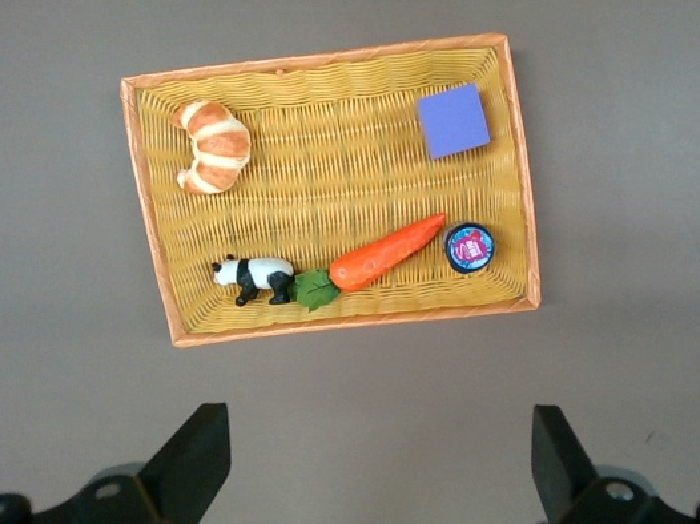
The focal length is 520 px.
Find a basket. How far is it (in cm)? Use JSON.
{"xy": [338, 174], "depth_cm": 58.0}
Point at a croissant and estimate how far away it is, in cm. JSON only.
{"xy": [220, 138], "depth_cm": 52.9}
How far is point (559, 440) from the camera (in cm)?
12.7
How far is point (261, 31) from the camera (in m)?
0.57
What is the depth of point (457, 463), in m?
0.62
